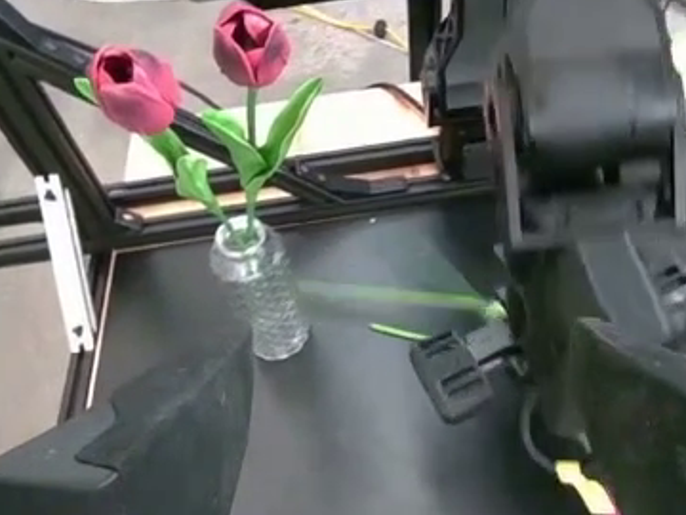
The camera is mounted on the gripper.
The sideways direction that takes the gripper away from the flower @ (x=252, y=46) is right.
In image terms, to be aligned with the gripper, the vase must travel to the right.
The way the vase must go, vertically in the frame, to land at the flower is up.
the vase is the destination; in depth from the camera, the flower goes farther
